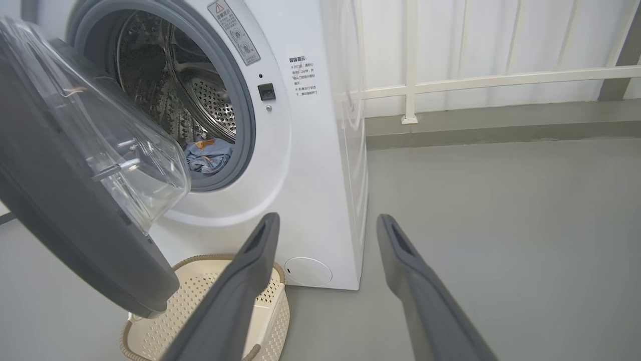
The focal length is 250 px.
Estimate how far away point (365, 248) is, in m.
0.639
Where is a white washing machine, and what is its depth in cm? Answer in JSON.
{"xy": [277, 44], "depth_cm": 28.8}
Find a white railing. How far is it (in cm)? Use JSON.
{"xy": [542, 78], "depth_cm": 91.7}
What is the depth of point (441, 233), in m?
0.637
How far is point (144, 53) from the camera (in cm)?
54.5
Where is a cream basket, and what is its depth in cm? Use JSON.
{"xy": [147, 334], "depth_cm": 45.3}
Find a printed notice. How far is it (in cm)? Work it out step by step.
Position in the image: (301, 66)
Edges: (300, 56), (306, 95)
Size in the image = sqrt((306 - 300)^2 + (95 - 56)^2) = 39 px
True size ≈ 4.6 cm
Distance = focal length * true size / size in the image = 250 * 4.6 / 39 = 29.5 cm
